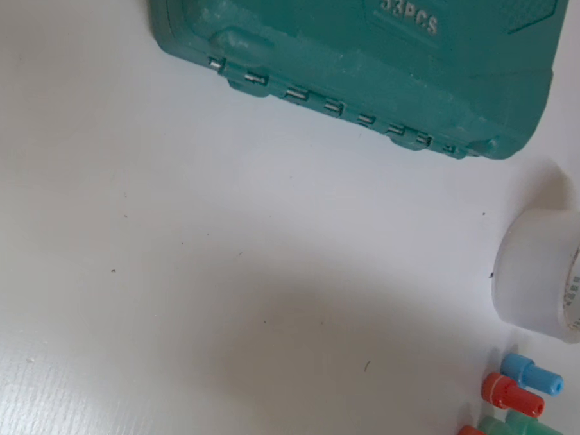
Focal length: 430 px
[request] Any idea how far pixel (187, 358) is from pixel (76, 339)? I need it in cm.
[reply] 6.4
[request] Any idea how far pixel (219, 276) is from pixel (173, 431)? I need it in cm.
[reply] 8.6
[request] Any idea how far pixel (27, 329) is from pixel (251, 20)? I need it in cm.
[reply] 15.4
